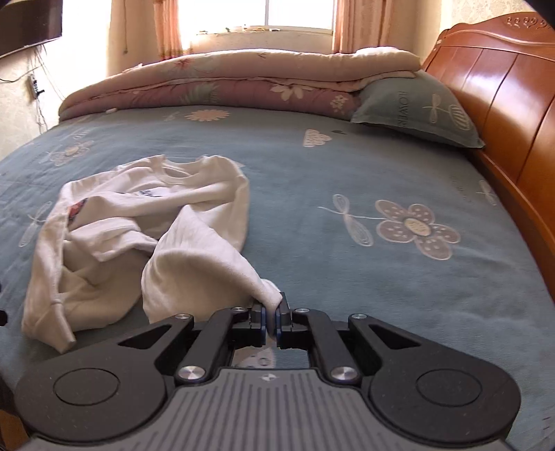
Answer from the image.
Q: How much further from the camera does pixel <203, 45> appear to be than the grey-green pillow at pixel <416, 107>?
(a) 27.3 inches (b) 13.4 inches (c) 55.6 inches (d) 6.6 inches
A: c
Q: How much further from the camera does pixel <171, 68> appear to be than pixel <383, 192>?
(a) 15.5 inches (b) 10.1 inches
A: a
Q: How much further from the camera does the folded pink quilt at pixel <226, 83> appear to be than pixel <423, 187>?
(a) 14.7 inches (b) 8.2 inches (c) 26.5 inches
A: a
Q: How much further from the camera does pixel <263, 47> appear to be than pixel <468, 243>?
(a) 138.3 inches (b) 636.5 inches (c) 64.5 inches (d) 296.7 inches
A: c
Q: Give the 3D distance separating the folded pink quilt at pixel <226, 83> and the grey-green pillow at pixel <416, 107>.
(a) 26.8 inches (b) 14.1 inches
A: a
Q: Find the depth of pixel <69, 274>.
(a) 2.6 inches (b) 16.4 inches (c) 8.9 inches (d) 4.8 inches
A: c
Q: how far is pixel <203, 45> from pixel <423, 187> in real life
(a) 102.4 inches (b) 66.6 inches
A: a
